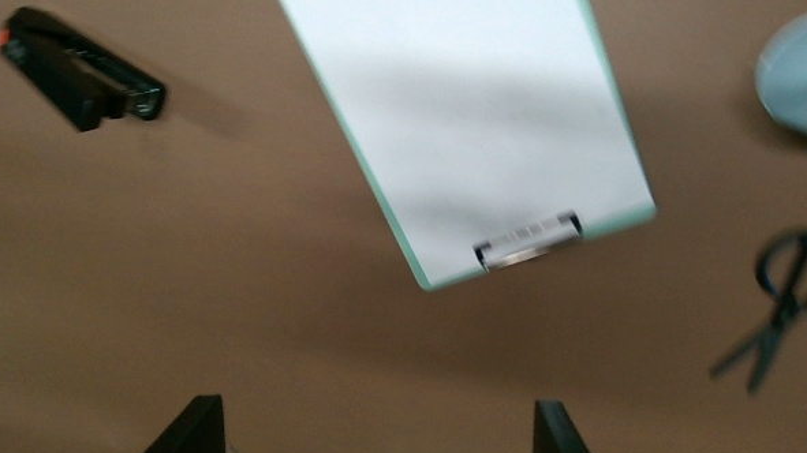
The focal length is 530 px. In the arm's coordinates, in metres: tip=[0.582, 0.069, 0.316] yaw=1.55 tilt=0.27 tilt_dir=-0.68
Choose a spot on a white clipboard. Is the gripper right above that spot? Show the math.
White clipboard: pixel (440, 17)
Going straight down, the gripper lands at: (464, 171)
Gap right in the picture ≈ -0.021 m
Gap up in the picture ≈ 0.127 m
Picture right, in the arm's axes = (cos(yaw), sin(yaw)) = (cos(1.55), sin(1.55)) = (0.021, 1.000)
Picture up, in the arm's axes = (-sin(yaw), cos(yaw)) = (-1.000, 0.021)
Move = gap right × picture right + gap up × picture up = -0.021 × (0.021, 1.000) + 0.127 × (-1.000, 0.021) = (-0.127, -0.018) m
Target = tip + move = (0.582, 0.069) + (-0.127, -0.018) = (0.455, 0.051) m
Length of the move = √((-0.127)² + (-0.018)²) = 0.128 m
Lined up (within 0.02 m)? 0.128 ≥ 0.02, so no
